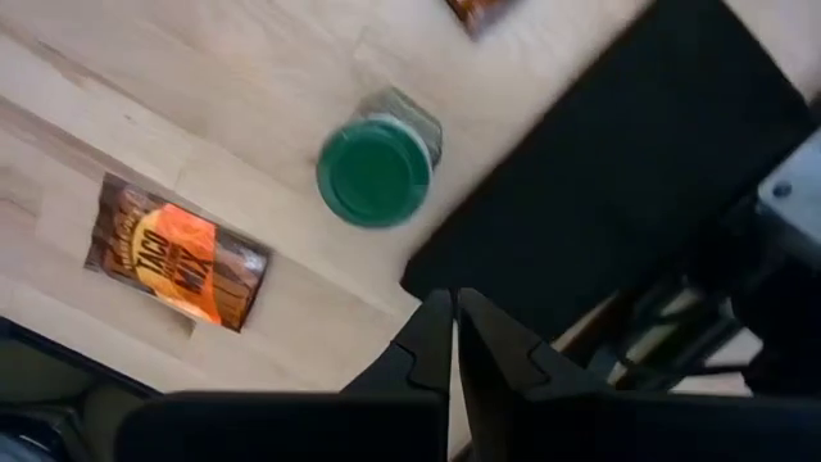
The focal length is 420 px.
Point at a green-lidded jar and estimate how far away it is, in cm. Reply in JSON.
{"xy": [379, 172], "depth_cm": 16.0}
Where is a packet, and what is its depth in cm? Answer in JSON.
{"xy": [177, 267], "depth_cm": 29.5}
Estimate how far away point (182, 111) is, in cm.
26.1
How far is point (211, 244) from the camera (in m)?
0.289
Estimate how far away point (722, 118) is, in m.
0.232
